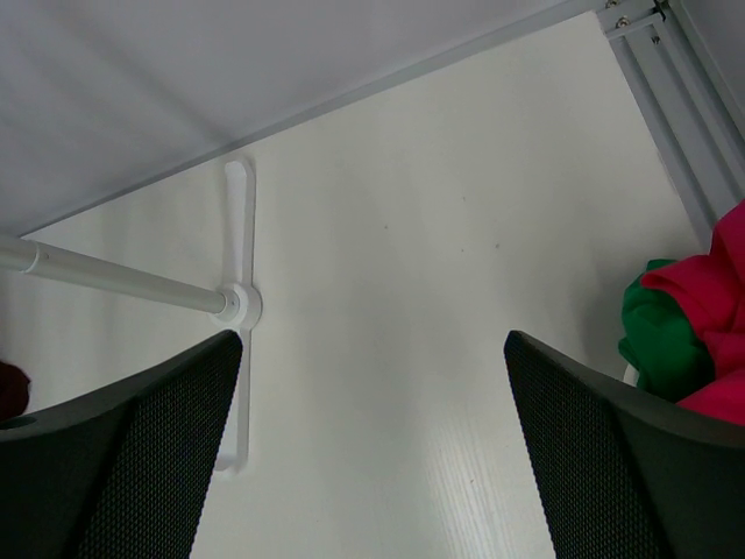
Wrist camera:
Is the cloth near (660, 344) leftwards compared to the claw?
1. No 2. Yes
1
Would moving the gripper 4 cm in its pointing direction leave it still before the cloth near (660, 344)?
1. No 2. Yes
2
